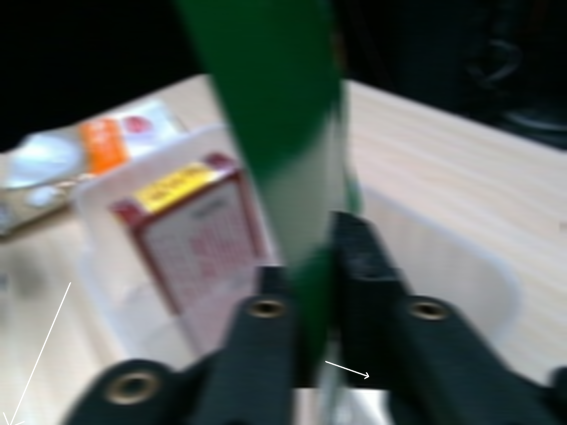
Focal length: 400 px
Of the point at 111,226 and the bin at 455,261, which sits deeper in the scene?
the point at 111,226
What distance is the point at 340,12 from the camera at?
1415 mm
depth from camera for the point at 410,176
373 mm
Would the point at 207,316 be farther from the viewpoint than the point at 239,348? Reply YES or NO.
YES
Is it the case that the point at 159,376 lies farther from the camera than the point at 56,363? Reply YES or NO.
NO
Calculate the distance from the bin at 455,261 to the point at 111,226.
221 mm
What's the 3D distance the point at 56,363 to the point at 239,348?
267 mm
